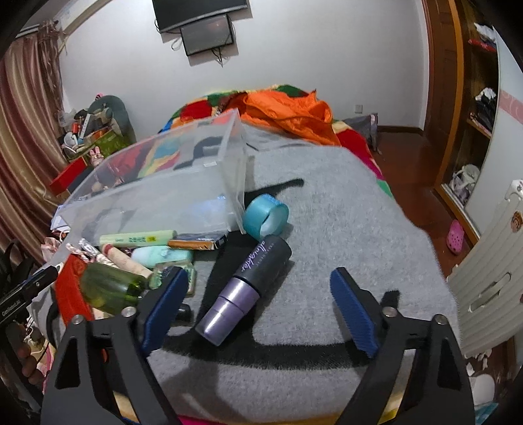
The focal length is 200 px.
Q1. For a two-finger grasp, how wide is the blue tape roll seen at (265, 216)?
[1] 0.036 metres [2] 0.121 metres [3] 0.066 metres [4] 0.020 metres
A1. [1] 0.036 metres

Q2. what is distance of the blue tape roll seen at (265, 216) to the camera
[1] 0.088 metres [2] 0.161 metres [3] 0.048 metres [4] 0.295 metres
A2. [2] 0.161 metres

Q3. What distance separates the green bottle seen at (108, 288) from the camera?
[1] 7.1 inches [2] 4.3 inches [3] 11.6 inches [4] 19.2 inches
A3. [2] 4.3 inches

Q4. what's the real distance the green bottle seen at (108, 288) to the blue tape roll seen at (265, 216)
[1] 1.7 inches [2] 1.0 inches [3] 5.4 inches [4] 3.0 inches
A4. [3] 5.4 inches

